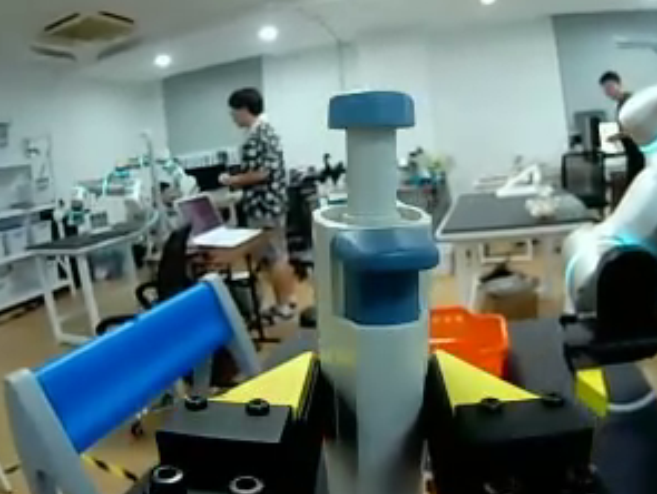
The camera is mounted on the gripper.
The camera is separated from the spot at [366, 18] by 14.9 feet.
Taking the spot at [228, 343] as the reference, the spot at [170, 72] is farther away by 17.0 feet.
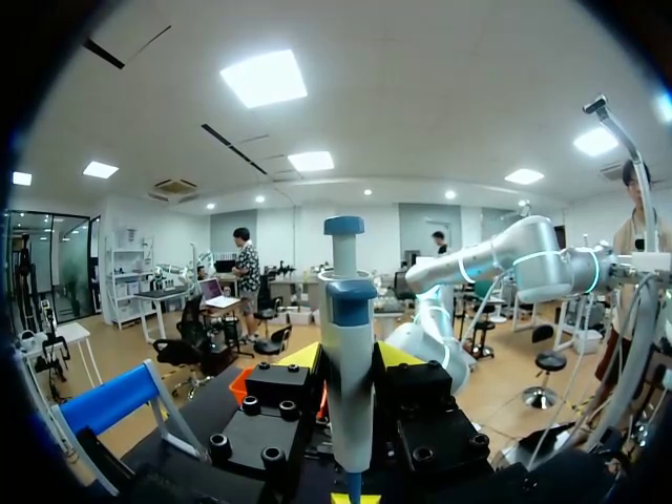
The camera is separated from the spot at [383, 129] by 7.2 feet.
